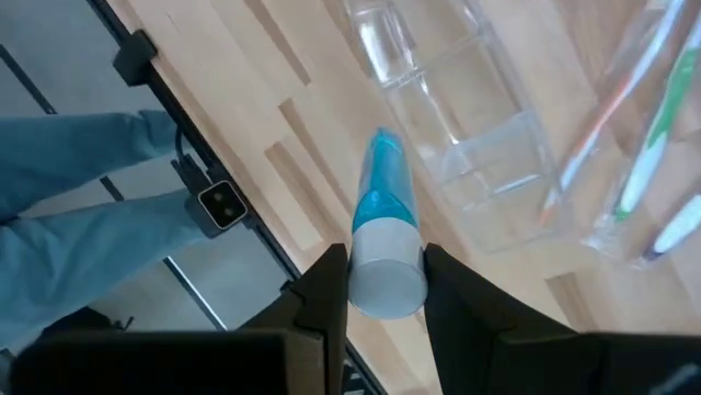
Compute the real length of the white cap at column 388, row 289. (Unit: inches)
1.1 in

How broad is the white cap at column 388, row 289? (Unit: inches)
0.7 in

